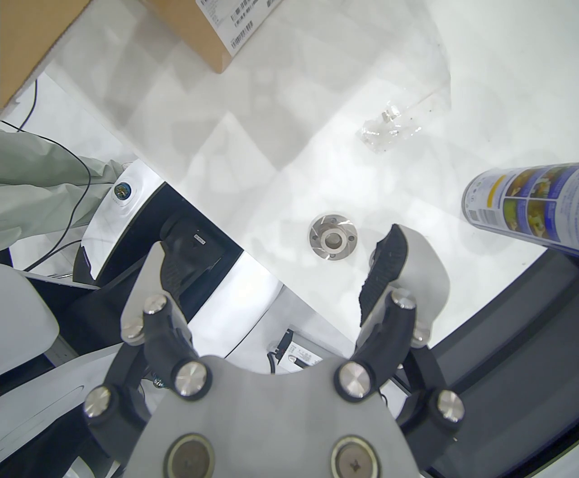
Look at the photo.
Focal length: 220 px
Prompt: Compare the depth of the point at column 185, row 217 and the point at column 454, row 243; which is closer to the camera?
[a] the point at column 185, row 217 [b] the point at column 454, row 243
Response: [b] the point at column 454, row 243

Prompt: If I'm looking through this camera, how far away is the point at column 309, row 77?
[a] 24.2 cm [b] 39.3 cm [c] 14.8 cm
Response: [a] 24.2 cm

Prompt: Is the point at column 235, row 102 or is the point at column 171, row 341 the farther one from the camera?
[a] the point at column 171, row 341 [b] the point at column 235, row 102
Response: [b] the point at column 235, row 102

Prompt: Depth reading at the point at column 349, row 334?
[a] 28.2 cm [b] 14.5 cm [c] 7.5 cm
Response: [a] 28.2 cm

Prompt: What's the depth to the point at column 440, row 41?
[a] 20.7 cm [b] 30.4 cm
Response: [a] 20.7 cm

